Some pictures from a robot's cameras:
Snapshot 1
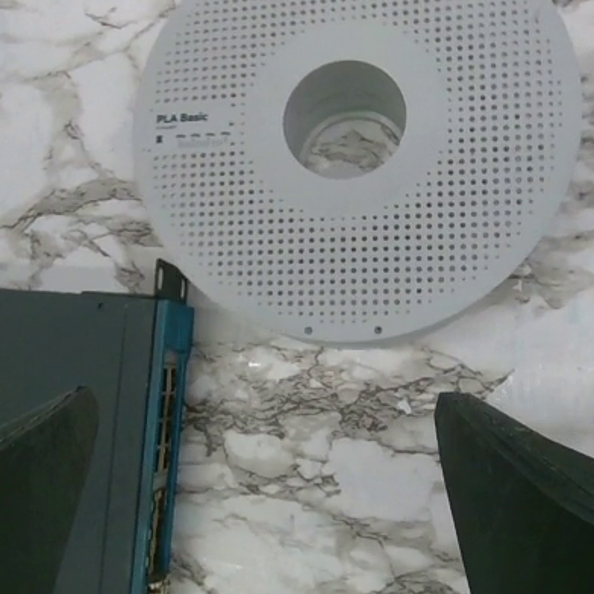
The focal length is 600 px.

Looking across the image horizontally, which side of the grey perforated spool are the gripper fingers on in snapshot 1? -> Left
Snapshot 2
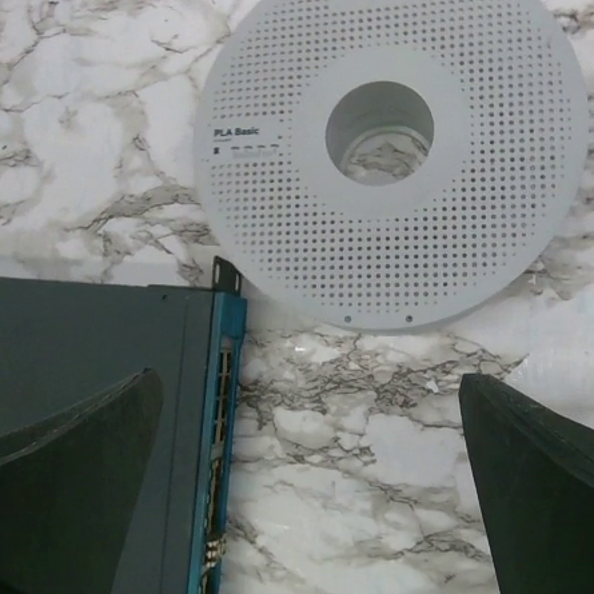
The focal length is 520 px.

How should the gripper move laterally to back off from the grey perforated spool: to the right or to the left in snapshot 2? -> Left
